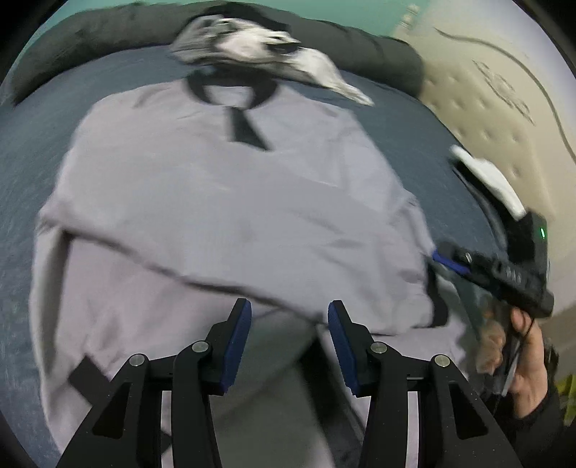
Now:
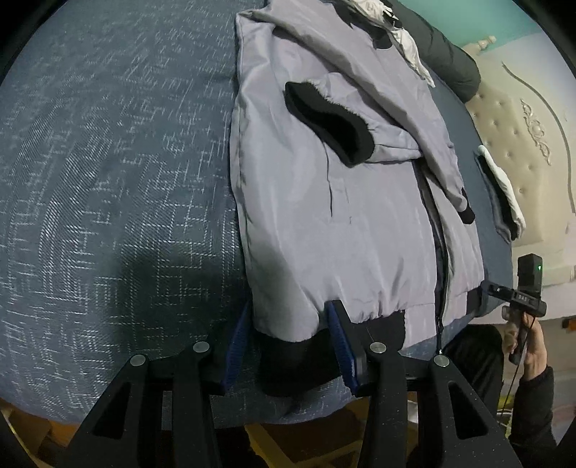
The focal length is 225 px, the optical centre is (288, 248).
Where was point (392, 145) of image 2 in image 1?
hidden
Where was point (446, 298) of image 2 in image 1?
out of view
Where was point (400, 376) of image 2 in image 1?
on the gripper
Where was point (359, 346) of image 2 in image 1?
on the gripper
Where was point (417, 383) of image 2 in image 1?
on the gripper
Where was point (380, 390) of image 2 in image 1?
on the gripper
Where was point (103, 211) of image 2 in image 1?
out of view
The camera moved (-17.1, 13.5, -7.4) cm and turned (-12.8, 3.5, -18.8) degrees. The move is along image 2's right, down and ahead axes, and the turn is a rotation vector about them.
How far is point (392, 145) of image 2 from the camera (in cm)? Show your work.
Same point in image 1: hidden, so can't triangulate
Depth by eye ≈ 19.0 cm
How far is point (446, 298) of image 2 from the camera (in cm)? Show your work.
Same point in image 1: out of view, so can't triangulate
Depth by eye ≈ 21.2 cm
